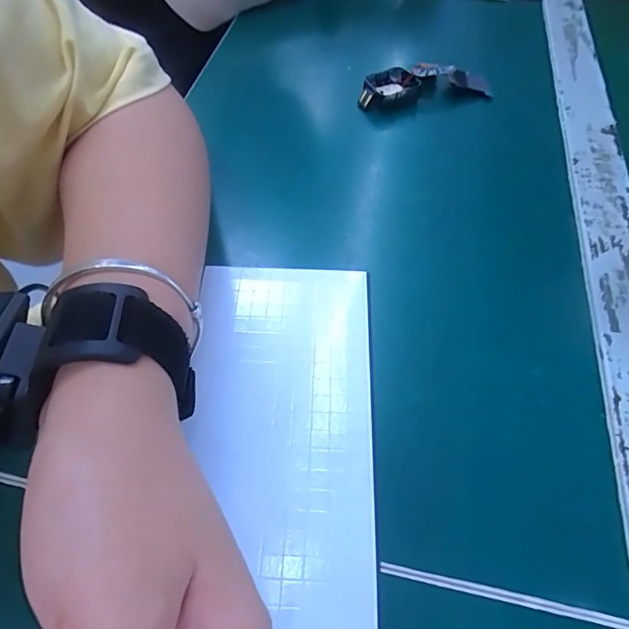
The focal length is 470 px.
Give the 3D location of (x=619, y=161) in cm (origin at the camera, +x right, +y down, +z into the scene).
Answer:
(22.0, -11.1, 33.8)

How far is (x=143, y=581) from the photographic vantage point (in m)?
0.108

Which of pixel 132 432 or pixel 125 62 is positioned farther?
pixel 125 62

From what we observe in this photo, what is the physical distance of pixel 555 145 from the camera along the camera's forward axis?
0.400 m

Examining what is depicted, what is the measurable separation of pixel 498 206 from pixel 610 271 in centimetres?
18.1

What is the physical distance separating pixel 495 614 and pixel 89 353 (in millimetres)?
181

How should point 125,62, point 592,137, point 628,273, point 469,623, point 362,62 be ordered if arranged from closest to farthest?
point 469,623 < point 125,62 < point 628,273 < point 592,137 < point 362,62

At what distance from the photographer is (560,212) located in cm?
43.3

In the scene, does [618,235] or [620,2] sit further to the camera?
[620,2]

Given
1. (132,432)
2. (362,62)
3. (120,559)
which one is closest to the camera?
(120,559)

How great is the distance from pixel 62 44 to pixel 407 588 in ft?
0.902

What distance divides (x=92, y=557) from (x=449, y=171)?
0.418 metres

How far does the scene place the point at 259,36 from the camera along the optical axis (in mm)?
441

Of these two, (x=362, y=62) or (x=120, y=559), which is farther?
(x=362, y=62)

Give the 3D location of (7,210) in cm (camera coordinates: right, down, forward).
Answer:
(-15.1, -5.1, 22.8)

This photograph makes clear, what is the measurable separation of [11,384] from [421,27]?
1.845 feet

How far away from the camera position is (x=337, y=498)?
20.7 cm

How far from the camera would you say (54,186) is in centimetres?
23.3

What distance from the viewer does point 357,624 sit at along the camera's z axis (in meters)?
0.181

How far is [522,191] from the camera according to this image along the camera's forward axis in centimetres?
42.7

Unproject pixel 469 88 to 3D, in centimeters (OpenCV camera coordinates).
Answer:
(12.6, -18.4, 37.8)

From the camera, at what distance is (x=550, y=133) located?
0.398m

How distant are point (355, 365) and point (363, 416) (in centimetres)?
2.8
